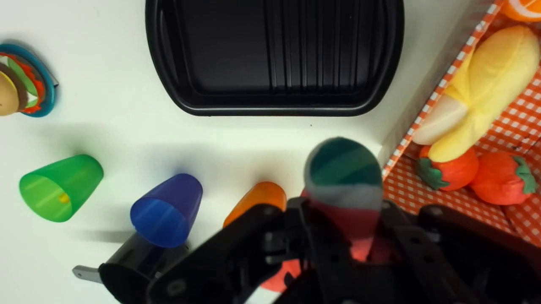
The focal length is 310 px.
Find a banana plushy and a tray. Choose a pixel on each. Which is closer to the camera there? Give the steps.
Banana plushy: at (499, 72), depth ≈ 25.3 cm
Tray: at (228, 51), depth ≈ 34.9 cm
Depths: 25.3 < 34.9
Closer: banana plushy
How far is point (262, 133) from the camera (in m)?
0.39
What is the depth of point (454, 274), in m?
0.08
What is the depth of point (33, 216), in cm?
56.3
